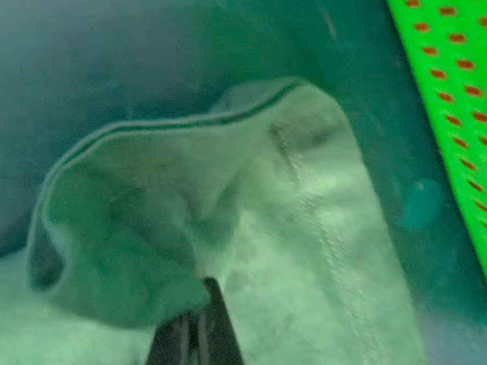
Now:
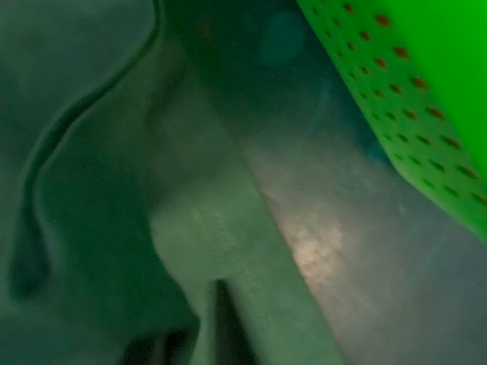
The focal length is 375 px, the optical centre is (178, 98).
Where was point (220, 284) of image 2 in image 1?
moved
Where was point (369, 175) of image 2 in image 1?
[478, 340]
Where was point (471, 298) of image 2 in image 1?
out of view
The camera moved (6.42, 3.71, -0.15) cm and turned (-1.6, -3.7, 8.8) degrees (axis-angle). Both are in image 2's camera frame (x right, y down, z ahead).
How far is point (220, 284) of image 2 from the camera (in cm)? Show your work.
Match in image 1: it moved, so can't triangulate
Depth by eye ≈ 9.2 cm
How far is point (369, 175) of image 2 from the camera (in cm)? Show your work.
Match in image 1: (478, 340)
Lens distortion: small, but non-square pixels can throw off triangulation
Depth by eye ≈ 13.8 cm
